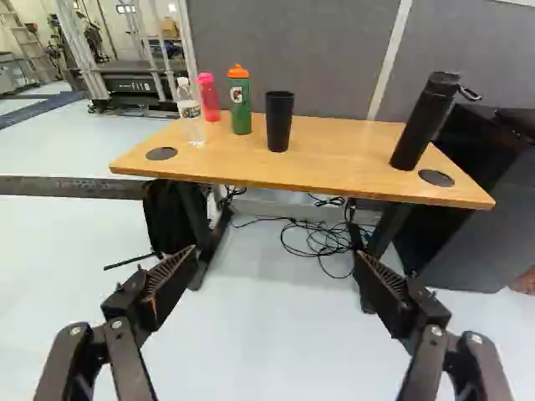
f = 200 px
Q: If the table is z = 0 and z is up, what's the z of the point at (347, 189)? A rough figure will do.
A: It's 0 cm up.
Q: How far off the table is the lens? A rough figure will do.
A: The camera is at 30 cm.
